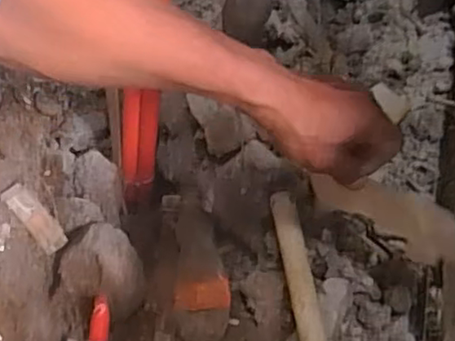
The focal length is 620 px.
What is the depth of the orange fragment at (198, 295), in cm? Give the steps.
Edge pixels: (174, 297), (230, 291)
Actual size ≈ 6.6 cm
Size in the image = sqrt((230 - 174)^2 + (297 - 291)^2) = 56 px
Distance = focal length * actual size / size in the image = 620 * 6.6 / 56 = 73.1 cm
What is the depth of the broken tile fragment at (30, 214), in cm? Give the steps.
Edge pixels: (10, 186), (60, 248)
Actual size ≈ 9.5 cm
Size in the image = sqrt((60 - 10)^2 + (248 - 186)^2) = 80 px
Distance = focal length * actual size / size in the image = 620 * 9.5 / 80 = 73.6 cm
